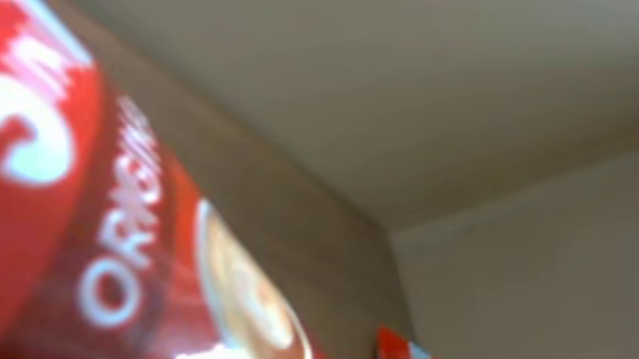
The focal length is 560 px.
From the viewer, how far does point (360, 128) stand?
55.2 centimetres

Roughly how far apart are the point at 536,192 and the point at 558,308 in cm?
16.2

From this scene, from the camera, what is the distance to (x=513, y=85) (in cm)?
53.0

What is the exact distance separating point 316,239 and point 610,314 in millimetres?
392

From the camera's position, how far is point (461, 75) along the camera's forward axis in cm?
50.0

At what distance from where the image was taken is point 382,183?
2.218 ft

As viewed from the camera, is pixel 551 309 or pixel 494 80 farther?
pixel 551 309

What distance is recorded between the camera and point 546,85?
541 mm

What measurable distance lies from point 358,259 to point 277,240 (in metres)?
0.206

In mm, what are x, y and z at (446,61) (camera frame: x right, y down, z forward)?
(110, -101, 477)

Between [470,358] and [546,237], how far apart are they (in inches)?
7.62

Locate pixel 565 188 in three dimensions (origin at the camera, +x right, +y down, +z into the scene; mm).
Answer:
(338, 12, 734)

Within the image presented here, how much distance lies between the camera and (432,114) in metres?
0.553

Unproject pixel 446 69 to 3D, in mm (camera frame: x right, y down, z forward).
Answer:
(112, -96, 487)

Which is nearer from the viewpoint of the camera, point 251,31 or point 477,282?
point 251,31

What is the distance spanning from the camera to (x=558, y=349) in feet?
2.199

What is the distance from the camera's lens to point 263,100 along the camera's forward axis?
1.575ft

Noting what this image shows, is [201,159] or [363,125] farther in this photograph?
[363,125]

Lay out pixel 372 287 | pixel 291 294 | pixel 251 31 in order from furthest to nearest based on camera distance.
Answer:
pixel 372 287
pixel 291 294
pixel 251 31

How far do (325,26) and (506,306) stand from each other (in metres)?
0.485

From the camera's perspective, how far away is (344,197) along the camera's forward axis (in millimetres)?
694

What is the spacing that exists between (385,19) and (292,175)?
21.2 cm

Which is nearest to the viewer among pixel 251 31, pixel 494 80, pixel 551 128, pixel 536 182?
pixel 251 31
